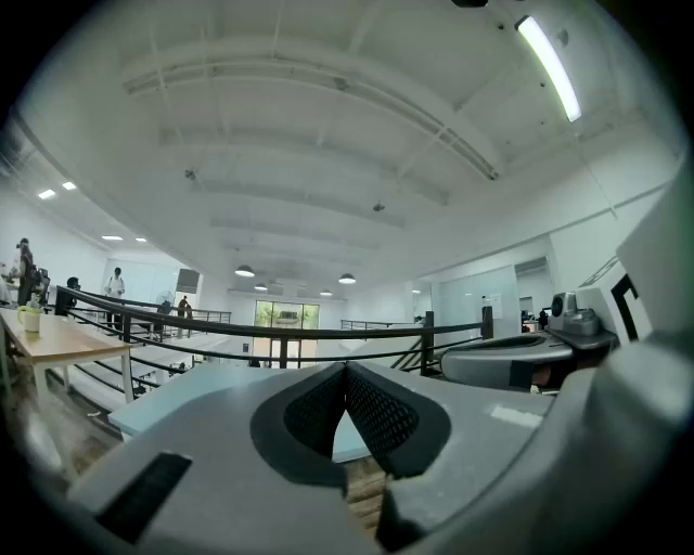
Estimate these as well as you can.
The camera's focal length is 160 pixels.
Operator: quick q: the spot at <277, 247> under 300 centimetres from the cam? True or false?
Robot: false
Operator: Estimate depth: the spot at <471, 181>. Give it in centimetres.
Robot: approximately 264.7 centimetres
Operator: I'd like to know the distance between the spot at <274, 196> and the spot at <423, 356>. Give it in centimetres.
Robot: approximately 427.2 centimetres
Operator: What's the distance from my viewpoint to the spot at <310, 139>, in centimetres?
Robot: approximately 219.6 centimetres
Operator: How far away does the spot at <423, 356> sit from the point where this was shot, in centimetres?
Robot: approximately 168.3 centimetres
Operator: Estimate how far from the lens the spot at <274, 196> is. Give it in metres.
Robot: approximately 3.497 metres
